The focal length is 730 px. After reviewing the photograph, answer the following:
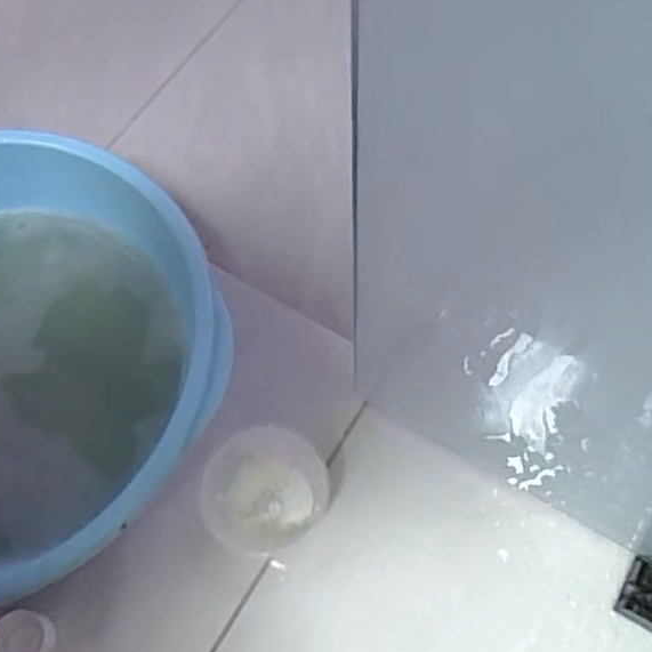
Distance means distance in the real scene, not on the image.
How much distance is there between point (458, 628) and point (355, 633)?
0.205 feet

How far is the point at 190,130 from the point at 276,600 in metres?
0.390

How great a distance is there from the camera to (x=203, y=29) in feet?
2.193

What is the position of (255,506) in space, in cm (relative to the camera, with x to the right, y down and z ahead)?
(-4.6, 11.8, 47.4)

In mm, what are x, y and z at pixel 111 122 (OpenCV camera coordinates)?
(-185, -175, 627)

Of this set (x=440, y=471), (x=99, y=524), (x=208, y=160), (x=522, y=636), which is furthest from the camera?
(x=208, y=160)

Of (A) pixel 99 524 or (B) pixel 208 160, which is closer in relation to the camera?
(A) pixel 99 524

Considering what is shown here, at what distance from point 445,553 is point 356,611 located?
66mm

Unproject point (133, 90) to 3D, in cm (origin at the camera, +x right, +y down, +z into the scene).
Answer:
(-17.0, -20.8, 64.1)

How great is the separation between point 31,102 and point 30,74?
1.31 inches

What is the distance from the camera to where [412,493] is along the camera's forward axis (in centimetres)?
47.6

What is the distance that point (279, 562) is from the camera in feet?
1.506

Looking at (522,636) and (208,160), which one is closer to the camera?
(522,636)

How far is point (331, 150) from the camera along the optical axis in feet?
1.981

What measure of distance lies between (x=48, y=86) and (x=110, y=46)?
0.069 meters

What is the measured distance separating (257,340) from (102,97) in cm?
28.3

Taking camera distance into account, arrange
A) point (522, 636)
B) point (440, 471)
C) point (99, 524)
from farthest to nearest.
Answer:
point (440, 471), point (522, 636), point (99, 524)

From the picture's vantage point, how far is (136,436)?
1.503 feet

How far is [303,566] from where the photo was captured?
18.05 inches

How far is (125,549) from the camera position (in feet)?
1.530

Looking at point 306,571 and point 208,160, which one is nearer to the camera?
point 306,571

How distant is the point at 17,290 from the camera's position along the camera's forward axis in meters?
0.507

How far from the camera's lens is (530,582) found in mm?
448
